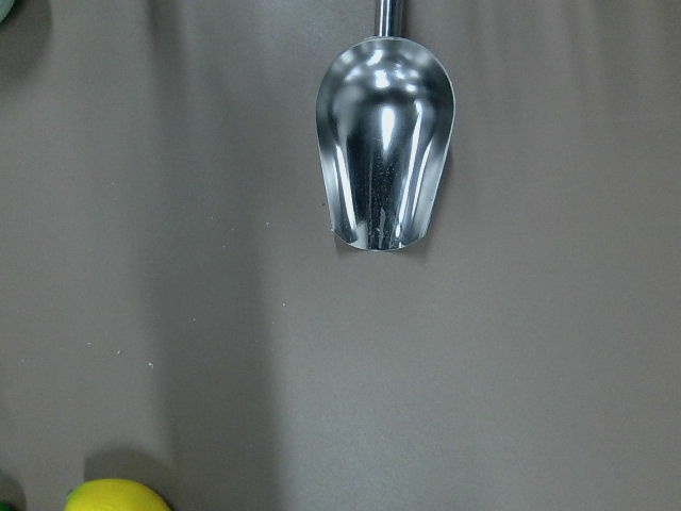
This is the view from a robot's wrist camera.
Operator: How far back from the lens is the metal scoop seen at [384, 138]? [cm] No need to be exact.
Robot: 34 cm.
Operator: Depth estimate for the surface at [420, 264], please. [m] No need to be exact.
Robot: 0.37 m.
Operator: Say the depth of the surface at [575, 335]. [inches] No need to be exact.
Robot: 15 in.
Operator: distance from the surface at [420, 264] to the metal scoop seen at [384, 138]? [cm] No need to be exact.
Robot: 10 cm.
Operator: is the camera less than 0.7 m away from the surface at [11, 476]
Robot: Yes.
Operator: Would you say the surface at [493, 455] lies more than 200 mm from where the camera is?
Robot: Yes.
